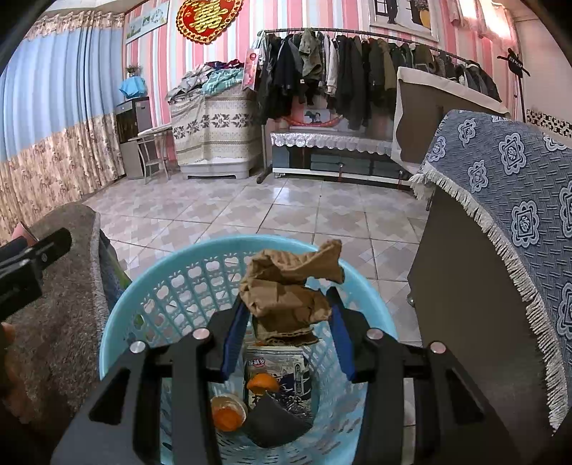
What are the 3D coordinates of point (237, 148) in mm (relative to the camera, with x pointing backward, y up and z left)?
(-1738, 733, 421)

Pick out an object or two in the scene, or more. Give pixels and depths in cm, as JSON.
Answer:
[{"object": "crumpled brown paper scrap", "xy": [286, 293], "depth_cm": 10.3}, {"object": "light blue basket", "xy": [171, 272], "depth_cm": 21.8}, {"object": "printed packet", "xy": [282, 372], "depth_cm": 27.3}, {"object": "dark wad", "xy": [275, 422], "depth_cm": 20.9}]

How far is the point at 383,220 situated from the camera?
1.283 meters

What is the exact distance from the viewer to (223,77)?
1398 millimetres

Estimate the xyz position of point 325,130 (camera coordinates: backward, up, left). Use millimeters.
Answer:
(-1752, 909, -334)

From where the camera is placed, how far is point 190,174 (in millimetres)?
1935

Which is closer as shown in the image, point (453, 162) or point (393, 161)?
point (453, 162)

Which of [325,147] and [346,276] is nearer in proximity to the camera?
[346,276]

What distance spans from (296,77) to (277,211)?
1044 millimetres

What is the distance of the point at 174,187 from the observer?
184.9 centimetres

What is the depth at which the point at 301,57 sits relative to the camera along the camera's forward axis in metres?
1.215

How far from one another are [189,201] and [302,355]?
1.558m

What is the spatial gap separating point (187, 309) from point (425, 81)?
1.727 m

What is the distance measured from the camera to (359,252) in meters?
1.025

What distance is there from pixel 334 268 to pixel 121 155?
125.16 inches

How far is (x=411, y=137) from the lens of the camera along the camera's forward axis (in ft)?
4.063

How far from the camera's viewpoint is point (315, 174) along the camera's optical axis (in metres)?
1.799

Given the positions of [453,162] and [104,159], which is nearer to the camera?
[453,162]
